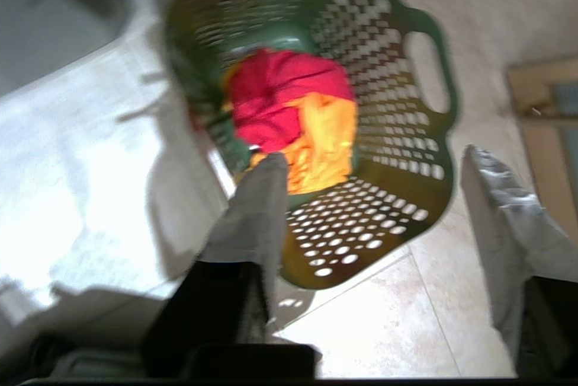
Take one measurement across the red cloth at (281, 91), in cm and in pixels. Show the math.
True span ≈ 18.9 cm
Opposite edges: (234, 124), (328, 59)
Span in the image = √((328 − 234)² + (124 − 59)²) = 114 px
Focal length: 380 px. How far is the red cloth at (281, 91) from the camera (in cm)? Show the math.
Distance from the camera = focal length × true span / span in the image = 380 × 18.9 / 114 = 63.0 cm
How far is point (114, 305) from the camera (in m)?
0.658
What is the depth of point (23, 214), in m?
0.602
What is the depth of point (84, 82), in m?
0.613
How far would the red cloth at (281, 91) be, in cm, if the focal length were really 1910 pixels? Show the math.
Distance from the camera = focal length × true span / span in the image = 1910 × 18.9 / 114 = 316.7 cm
